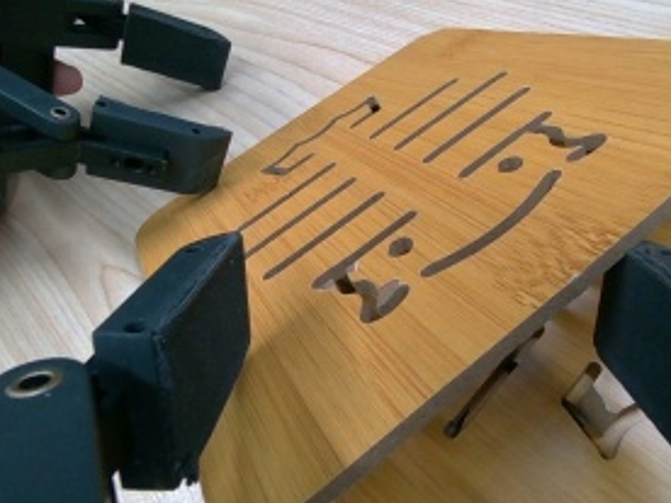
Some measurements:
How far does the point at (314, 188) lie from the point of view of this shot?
About 14.9 centimetres from the camera.

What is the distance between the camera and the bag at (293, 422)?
I can't find the bag in this picture.

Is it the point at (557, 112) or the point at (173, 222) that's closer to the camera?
The point at (557, 112), it seems.

